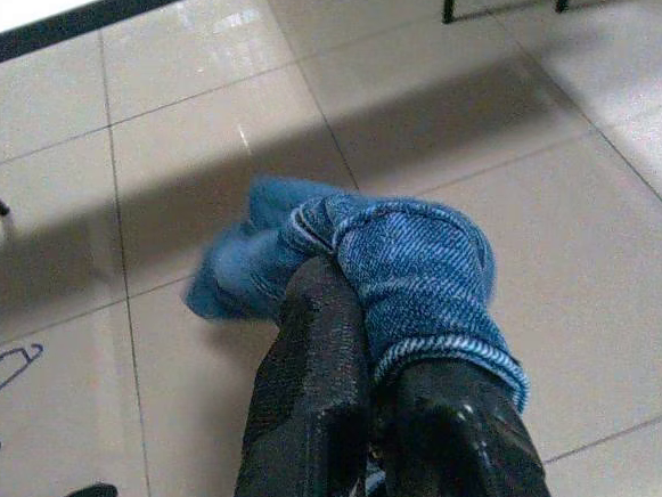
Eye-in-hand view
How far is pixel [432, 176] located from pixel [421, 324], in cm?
Close to 94.0 centimetres.
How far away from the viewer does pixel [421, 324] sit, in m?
Close to 0.065 metres.
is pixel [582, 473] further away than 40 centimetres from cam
yes
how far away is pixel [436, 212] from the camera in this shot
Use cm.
About 8.2 centimetres from the camera.
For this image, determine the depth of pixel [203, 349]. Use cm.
About 87.5 centimetres.
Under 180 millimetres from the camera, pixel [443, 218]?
yes
